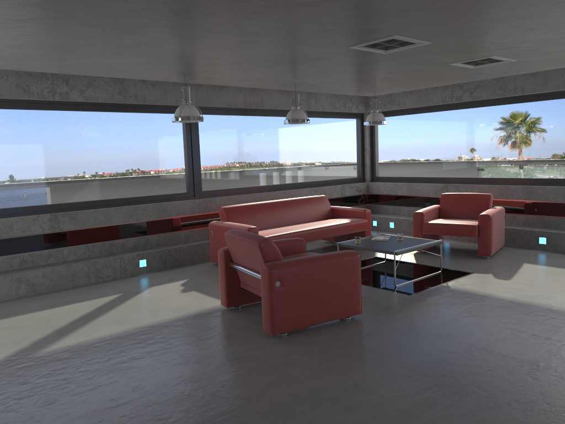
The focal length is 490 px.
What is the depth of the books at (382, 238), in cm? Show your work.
Endpoints: (371, 238), (390, 238)
Real span ≈ 25.9 cm
Span in pixels = 390 - 371 = 19 px
Depth = focal length · real span / span in pixels = 490 · 25.9 / 19 = 667.9 cm
